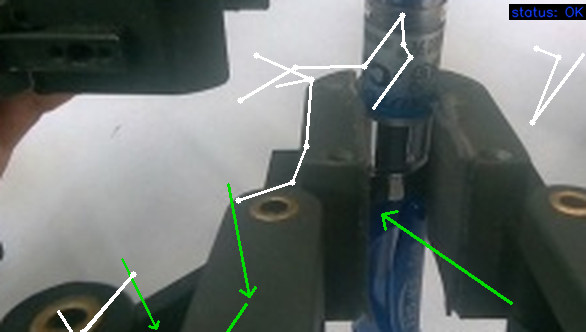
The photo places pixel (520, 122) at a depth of 19.9 centimeters.
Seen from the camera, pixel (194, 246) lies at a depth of 24.7 centimeters.
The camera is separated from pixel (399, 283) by 10.3 centimeters.
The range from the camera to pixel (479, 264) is 8.0 centimeters.
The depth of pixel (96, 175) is 31.8 centimeters.
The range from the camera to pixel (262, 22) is 33.2 centimeters.
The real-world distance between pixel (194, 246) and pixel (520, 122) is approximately 14.0 centimeters.
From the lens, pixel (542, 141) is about 19.0 centimeters away.
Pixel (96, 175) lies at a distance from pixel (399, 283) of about 24.8 centimeters.
